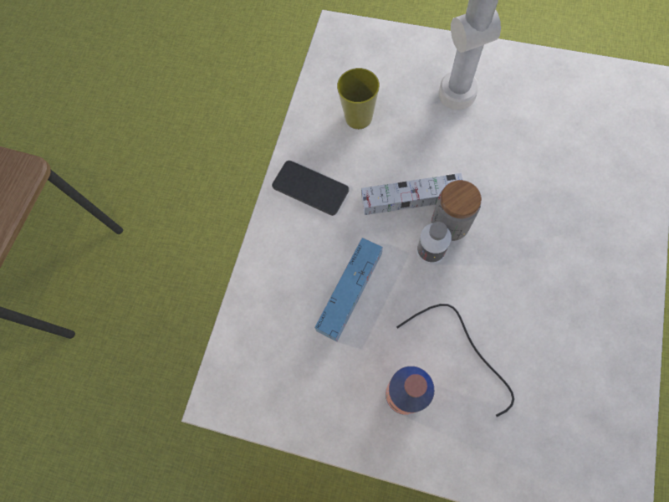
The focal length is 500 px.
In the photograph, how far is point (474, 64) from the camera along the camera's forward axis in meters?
0.970

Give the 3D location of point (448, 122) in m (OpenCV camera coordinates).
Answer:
(0.244, -0.274, 1.070)

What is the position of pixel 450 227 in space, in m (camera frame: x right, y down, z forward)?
(0.212, -0.042, 0.918)

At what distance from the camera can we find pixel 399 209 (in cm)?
100.7

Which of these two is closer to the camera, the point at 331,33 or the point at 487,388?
the point at 487,388

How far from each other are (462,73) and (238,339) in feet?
2.218

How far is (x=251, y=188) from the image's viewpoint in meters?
1.787

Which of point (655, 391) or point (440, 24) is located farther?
point (440, 24)

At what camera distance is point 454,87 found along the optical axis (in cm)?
103.9

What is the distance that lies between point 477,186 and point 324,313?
0.410m

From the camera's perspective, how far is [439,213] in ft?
2.972

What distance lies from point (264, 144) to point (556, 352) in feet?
4.215

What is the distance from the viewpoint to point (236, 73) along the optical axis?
6.424ft

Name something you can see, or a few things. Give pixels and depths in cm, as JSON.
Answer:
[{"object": "box", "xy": [405, 194], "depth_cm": 98.0}, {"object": "bottle", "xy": [410, 390], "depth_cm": 68.8}, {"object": "jar", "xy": [457, 207], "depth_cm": 87.2}]

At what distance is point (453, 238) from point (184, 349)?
1.018m

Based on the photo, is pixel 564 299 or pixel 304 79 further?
pixel 304 79

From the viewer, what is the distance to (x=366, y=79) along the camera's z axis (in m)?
1.015

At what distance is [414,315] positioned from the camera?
0.932 metres
